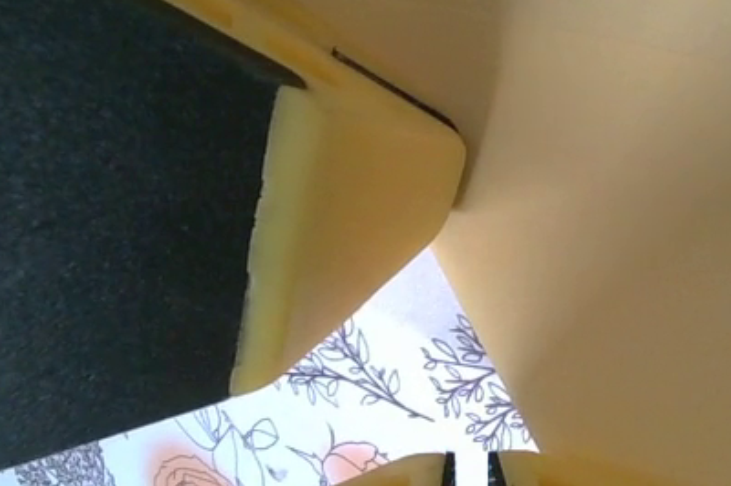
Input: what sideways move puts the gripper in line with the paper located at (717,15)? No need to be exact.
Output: right 3 centimetres
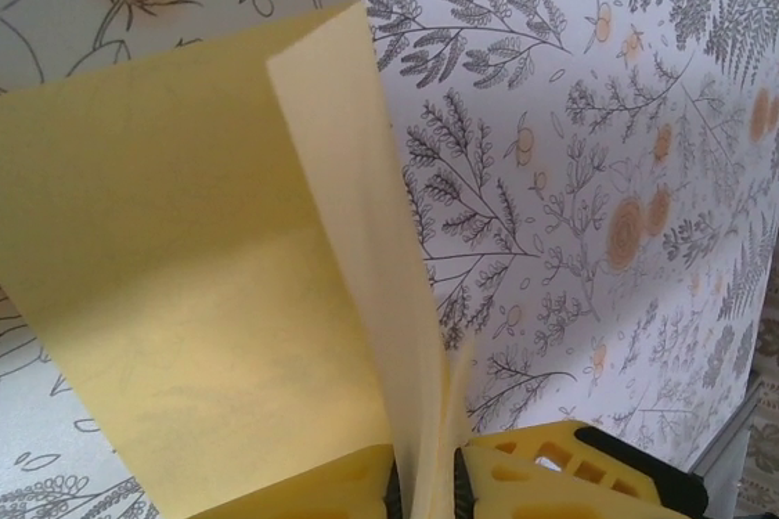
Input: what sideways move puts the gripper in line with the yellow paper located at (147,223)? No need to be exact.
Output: left 6 centimetres
